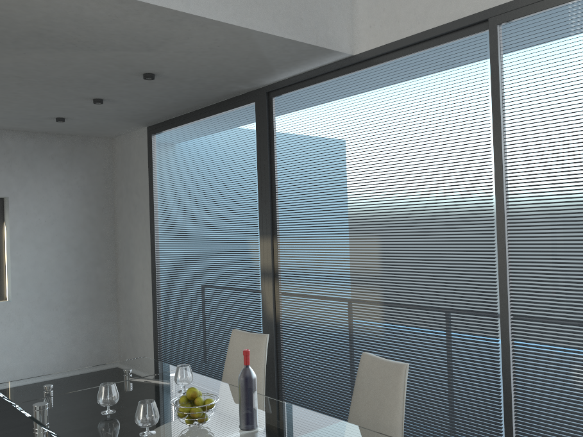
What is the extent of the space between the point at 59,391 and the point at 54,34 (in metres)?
1.97

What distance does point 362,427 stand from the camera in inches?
101

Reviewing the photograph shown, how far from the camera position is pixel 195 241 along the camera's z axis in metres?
5.33

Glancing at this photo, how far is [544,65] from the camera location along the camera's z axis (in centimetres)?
280

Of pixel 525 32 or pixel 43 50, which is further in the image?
pixel 43 50

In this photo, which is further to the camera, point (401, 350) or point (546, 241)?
point (401, 350)

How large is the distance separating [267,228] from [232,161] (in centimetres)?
76

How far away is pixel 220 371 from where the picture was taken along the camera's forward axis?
5.04 meters

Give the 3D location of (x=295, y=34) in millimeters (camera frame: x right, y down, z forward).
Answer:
(23, -1110, 3442)

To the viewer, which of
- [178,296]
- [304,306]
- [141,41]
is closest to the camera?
[141,41]

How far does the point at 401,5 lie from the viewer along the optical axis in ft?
11.4

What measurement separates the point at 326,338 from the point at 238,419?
63.4 inches

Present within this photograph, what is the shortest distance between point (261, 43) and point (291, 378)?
2.44m

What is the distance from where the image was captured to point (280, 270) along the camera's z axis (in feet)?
14.5

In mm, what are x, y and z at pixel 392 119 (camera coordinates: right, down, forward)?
(633, -623, 3575)

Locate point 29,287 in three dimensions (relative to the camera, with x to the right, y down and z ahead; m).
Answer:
(-2.79, 0.74, 6.08)

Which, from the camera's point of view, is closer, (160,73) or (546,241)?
(546,241)

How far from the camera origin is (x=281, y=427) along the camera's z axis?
2365 mm

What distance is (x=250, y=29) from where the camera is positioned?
323 cm

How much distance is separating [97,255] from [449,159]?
4.64m

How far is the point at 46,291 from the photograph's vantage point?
619 cm

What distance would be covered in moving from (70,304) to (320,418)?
4.68 meters

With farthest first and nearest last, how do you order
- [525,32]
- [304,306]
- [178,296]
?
[178,296]
[304,306]
[525,32]
